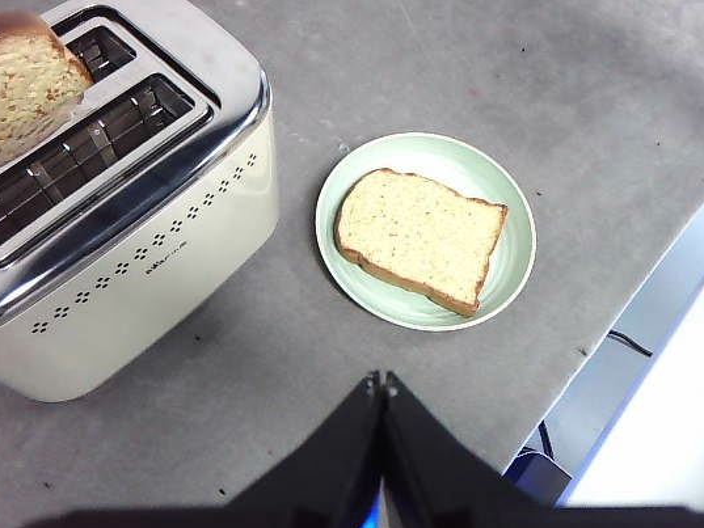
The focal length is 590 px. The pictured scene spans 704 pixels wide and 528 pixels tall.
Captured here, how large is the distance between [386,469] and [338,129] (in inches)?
20.29

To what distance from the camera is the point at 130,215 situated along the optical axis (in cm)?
33.9

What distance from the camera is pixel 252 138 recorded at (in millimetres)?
380

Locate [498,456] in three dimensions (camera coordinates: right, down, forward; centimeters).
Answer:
(11.8, 15.5, 47.1)

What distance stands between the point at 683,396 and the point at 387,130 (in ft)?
1.201

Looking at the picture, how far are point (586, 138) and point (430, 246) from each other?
0.762 ft

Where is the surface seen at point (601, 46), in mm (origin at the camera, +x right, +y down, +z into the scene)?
(282, -247, 669)

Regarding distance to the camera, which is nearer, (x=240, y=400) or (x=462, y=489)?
(x=462, y=489)

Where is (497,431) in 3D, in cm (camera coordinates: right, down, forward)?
(11.9, 13.7, 47.9)

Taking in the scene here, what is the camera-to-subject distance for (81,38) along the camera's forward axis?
0.391 metres

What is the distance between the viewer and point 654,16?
695 mm

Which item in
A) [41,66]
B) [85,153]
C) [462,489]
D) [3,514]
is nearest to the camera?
[462,489]

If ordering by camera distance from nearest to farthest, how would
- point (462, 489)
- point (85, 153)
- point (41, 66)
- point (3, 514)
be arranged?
point (462, 489) < point (41, 66) < point (85, 153) < point (3, 514)

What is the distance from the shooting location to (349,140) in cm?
59.1

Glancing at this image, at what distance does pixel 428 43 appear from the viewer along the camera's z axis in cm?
65.2

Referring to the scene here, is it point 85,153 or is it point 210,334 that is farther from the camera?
point 210,334

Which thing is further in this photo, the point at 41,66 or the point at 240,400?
the point at 240,400

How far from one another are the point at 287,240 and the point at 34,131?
22.7 centimetres

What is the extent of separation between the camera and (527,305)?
528 mm

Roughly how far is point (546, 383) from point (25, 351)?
15.13 inches

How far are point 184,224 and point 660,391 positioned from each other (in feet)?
1.351

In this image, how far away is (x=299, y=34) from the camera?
644 millimetres

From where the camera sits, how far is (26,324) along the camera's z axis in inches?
13.07
